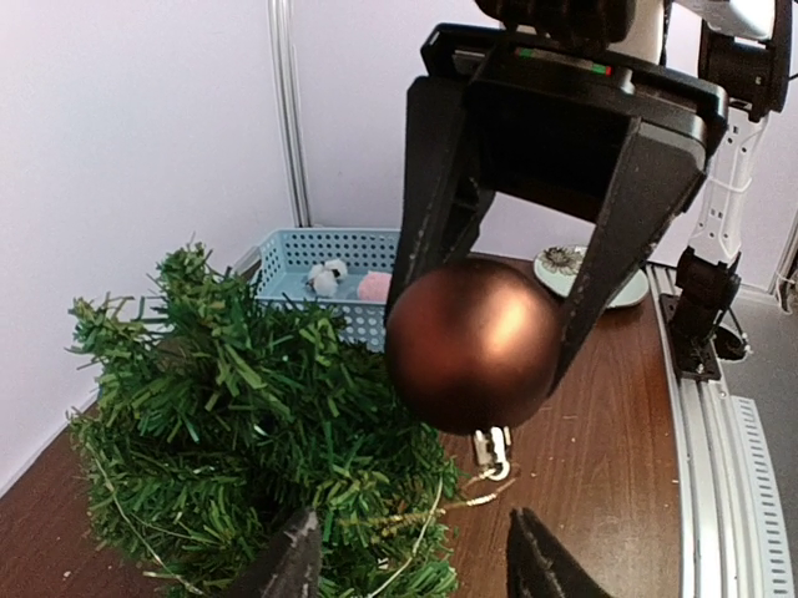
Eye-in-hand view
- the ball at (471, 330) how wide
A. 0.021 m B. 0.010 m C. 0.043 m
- C. 0.043 m
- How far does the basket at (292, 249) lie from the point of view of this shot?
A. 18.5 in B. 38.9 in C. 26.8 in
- C. 26.8 in
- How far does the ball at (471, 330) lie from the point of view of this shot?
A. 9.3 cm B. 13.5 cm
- A. 9.3 cm
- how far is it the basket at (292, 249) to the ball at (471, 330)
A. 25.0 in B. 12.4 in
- A. 25.0 in
